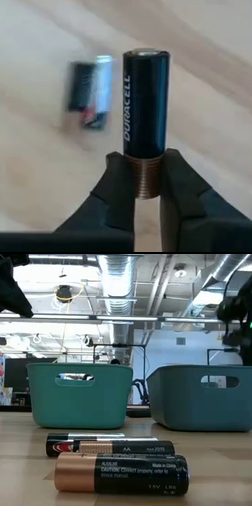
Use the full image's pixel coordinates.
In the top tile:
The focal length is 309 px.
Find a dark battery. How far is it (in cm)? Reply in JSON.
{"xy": [146, 95], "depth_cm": 9.0}
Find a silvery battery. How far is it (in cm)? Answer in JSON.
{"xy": [103, 88], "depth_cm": 19.6}
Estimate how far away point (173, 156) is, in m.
0.097
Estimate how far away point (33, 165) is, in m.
0.211
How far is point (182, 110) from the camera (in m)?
0.203
